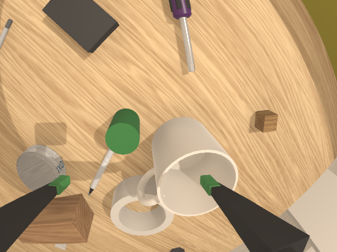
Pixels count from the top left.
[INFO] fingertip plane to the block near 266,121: 107 mm.
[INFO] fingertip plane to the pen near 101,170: 141 mm.
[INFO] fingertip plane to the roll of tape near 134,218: 160 mm.
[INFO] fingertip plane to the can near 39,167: 110 mm.
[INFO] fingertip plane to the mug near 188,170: 143 mm.
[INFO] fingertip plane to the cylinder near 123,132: 68 mm.
